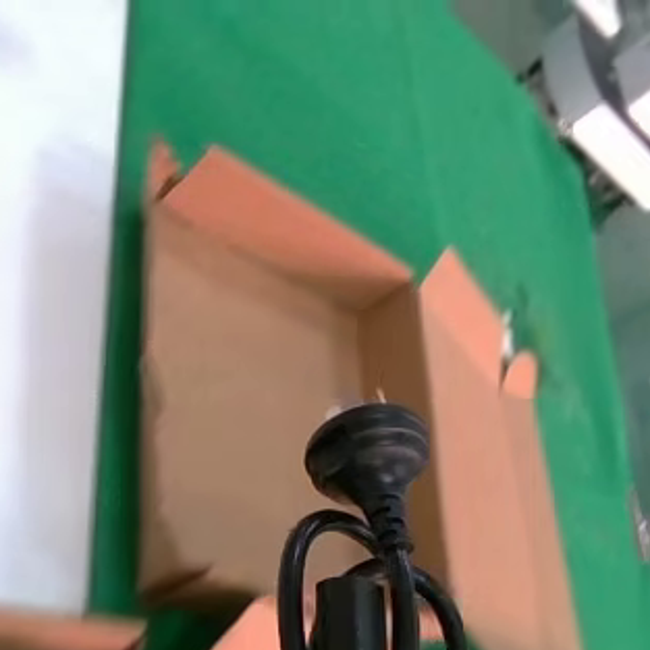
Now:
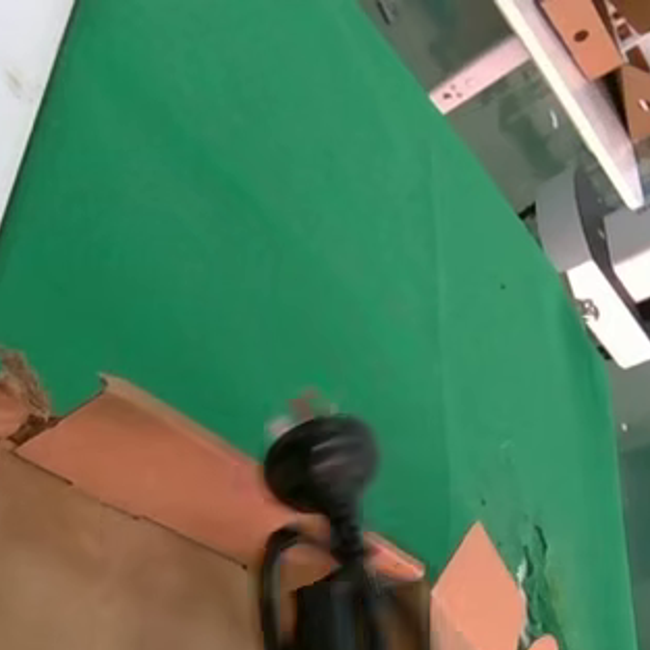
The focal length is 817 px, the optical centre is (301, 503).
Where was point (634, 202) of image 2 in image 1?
[611, 25]
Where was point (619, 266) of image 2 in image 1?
[633, 107]
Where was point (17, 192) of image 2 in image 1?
[127, 62]
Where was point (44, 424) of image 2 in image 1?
[175, 182]
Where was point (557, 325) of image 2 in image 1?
[531, 140]
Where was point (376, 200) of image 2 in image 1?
[361, 49]
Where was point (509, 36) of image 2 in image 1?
out of view
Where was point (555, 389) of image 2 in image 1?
[531, 190]
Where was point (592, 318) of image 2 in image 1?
[614, 166]
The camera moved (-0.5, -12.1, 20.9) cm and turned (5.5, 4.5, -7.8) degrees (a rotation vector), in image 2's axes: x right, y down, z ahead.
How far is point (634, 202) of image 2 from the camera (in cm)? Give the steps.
Match in image 1: (611, 25)
Lens distortion: too large to triangulate
Depth ~ 120.9 cm
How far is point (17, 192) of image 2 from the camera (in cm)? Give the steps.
Match in image 1: (127, 62)
Lens distortion: small
Corrected for the turn = (127, 62) rotated by (-5.5, -4.5, 7.8) degrees = (124, 129)
Disparity in x = 124 - 17 = 107 px
Pixels from centre = 124 - 301 = -177 px
Depth = (focal length * move right - pixels from centre * move ahead) / disparity = (817 * (-0.5) - (-177) * 20.9) / 107 = (-408.5 - (-3699.3)) / 107 = 3290.8 / 107 = 30.8 cm
